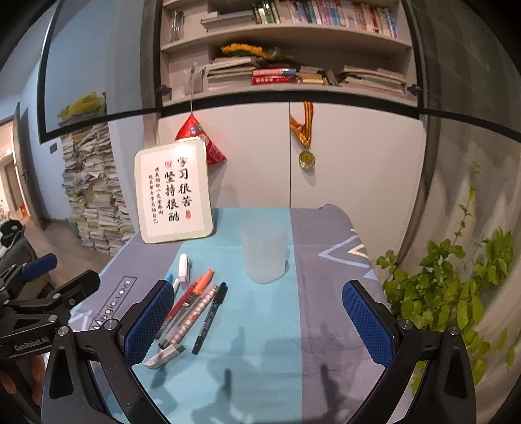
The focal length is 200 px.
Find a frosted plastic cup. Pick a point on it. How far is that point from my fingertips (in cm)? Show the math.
Where the fingertips would meet: pixel (260, 278), depth ~ 12.9 cm
Frosted plastic cup: pixel (263, 270), depth ~ 32.0 cm
Forward = object depth - fingertip depth = 32.0 - 12.9 = 19.1 cm
Right of the fingertips ~ 0.6 cm
Down from the fingertips ~ 4.0 cm
Total distance = sqrt(forward**2 + right**2 + down**2) = sqrt(19.1**2 + 0.6**2 + 4.0**2) = 19.5 cm
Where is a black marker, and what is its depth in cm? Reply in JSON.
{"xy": [221, 292], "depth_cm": 31.2}
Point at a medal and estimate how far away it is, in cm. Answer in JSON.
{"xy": [302, 131], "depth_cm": 60.4}
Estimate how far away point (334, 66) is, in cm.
64.9
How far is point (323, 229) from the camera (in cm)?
46.7
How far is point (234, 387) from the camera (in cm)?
17.8
